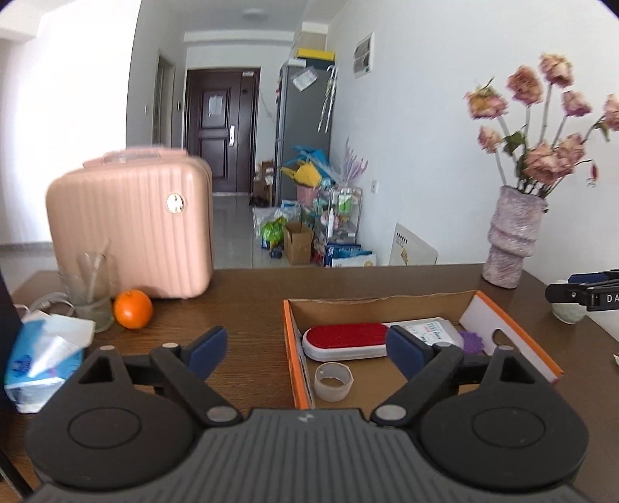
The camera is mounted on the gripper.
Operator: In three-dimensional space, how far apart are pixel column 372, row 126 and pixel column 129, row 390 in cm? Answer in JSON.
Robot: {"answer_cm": 210}
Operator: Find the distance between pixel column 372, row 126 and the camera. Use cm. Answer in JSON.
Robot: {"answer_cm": 185}
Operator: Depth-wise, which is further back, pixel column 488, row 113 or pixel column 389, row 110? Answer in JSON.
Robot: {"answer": "pixel column 389, row 110"}
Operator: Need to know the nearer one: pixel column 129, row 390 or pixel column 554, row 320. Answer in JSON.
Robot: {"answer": "pixel column 129, row 390"}
